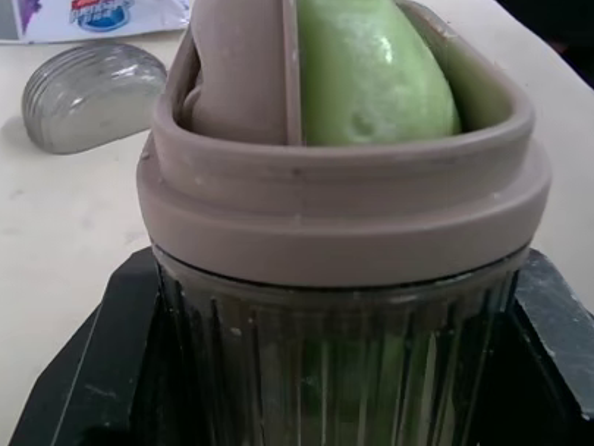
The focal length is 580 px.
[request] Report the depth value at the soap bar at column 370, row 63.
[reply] 2.5 inches
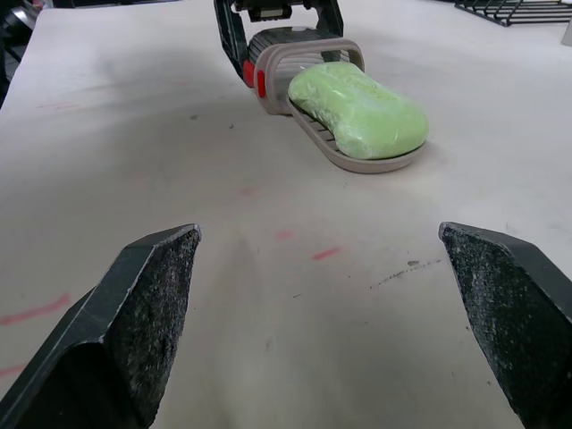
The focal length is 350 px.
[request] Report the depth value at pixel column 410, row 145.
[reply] 6.6 inches
